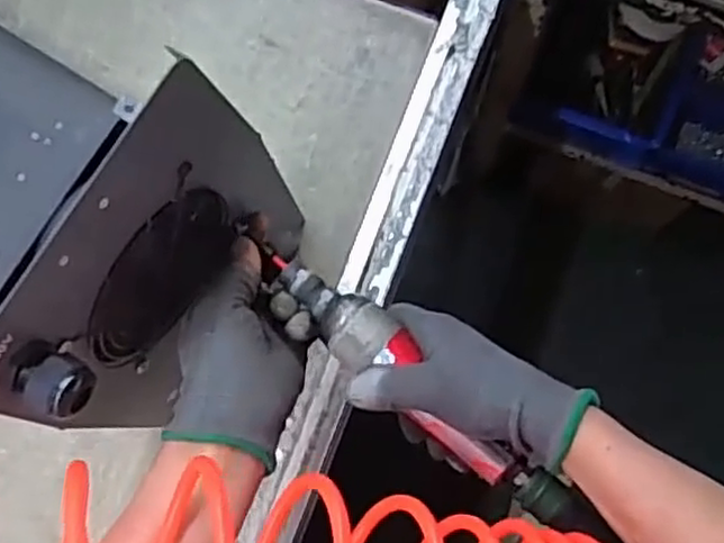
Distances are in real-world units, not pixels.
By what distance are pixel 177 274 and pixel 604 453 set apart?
257 millimetres

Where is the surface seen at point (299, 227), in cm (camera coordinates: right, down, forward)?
(-4.7, -3.3, 62.5)

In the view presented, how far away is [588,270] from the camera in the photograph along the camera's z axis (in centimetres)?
130.9

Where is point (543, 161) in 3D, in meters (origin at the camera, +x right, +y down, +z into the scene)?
(0.308, -0.181, 1.272)

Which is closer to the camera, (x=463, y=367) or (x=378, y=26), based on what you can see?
(x=463, y=367)

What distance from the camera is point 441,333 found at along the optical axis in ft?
1.47

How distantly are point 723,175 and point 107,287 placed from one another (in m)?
0.86

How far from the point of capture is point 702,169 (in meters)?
0.99

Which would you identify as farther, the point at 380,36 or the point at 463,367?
the point at 380,36

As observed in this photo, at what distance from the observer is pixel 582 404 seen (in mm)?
404

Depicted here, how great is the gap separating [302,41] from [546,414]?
0.40 m

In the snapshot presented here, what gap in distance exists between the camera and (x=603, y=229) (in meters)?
1.29

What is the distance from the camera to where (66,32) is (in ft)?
2.21

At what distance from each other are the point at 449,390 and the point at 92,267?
0.634ft

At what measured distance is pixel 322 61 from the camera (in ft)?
2.14

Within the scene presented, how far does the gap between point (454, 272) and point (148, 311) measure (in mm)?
940

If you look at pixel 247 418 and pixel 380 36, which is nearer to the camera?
pixel 247 418

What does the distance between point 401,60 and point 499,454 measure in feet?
1.15

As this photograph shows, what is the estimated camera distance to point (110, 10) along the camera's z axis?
672 mm

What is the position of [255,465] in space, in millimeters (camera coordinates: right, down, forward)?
(-56, 107, 416)

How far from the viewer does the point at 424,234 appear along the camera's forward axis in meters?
1.33
